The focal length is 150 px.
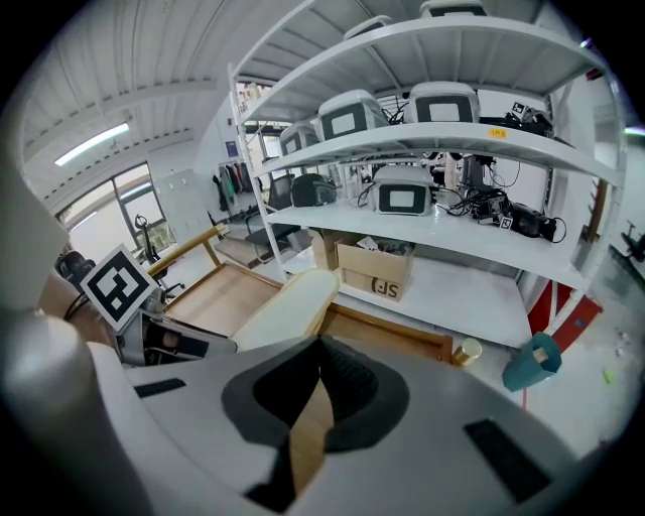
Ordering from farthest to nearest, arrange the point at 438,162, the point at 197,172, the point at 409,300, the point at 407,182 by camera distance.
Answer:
1. the point at 438,162
2. the point at 197,172
3. the point at 409,300
4. the point at 407,182

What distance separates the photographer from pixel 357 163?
203.1cm

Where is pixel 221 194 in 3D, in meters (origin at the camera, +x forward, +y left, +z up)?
(3.139, 2.415, 1.666)

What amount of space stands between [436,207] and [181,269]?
3648 millimetres

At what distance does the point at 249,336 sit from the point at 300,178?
118.7cm

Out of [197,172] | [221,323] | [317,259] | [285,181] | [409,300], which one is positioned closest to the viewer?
[221,323]

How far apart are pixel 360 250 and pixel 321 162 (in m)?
0.953

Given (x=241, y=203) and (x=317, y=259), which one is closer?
(x=317, y=259)

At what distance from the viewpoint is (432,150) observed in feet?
2.291

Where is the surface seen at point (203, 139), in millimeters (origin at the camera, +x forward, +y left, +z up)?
(2488, 2801, 2932)

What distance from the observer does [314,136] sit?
0.847 metres

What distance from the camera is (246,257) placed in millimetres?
1977

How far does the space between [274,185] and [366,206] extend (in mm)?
1151

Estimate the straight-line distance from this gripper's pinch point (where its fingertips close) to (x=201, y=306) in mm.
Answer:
387

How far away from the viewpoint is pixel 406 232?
0.590m

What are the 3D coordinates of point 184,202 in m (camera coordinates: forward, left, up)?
(2.432, 2.831, 1.262)

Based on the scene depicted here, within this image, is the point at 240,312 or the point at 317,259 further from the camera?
the point at 317,259

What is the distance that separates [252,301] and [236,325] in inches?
2.47

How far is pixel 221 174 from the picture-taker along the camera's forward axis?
2.910m

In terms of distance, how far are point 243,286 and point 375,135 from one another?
26.09 inches

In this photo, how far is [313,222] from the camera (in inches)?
35.22

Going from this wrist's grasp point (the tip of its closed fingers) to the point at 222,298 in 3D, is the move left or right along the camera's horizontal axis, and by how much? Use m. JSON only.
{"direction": "left", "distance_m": 0.244}

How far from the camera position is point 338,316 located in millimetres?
238

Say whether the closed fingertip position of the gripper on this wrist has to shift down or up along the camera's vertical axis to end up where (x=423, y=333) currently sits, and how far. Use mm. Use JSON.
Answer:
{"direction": "down", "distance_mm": 41}

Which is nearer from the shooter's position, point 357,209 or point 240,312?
point 240,312

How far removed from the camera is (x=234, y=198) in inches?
128.36

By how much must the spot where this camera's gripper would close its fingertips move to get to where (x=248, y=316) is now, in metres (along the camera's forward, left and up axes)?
(0.174, 0.138, -0.057)
